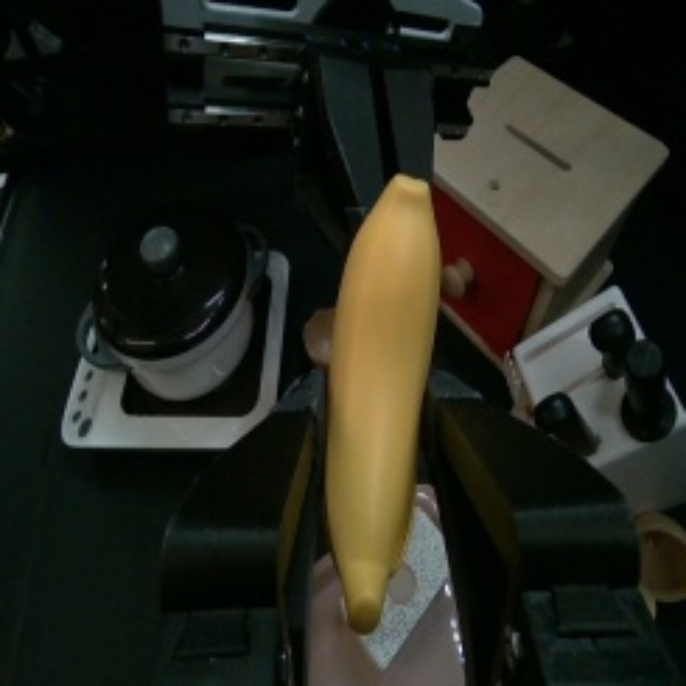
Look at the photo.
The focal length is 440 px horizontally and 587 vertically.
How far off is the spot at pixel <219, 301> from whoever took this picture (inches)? 12.1 in
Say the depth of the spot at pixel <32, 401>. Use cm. 37.9 cm
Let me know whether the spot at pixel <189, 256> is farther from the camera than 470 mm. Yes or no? no
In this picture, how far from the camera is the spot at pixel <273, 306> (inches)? 15.0 in
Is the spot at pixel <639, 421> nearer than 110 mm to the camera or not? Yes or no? no
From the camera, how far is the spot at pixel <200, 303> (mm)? 305 mm
